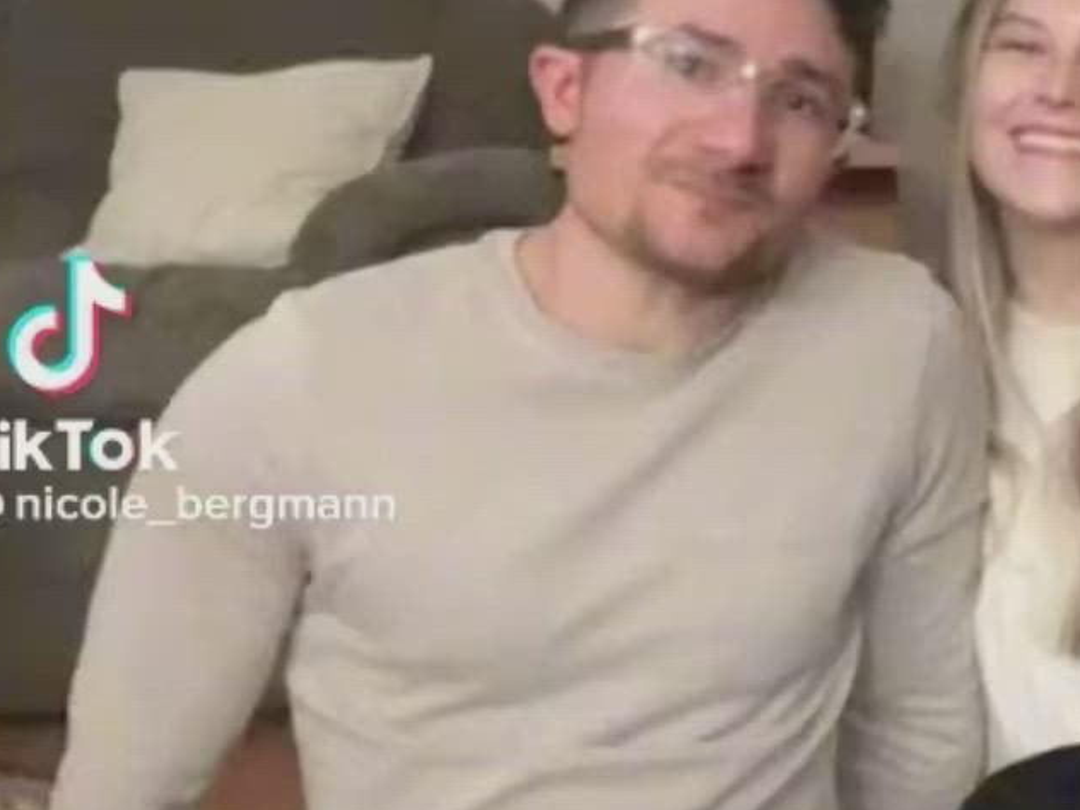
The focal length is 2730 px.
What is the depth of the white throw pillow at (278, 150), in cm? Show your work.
Endpoints: (86, 252), (430, 60)
Real span: about 35.6 cm
Span in the image = sqrt((430 - 86)^2 + (252 - 60)^2) = 394 px
Depth = focal length * real span / span in the image = 2730 * 35.6 / 394 = 246.7 cm
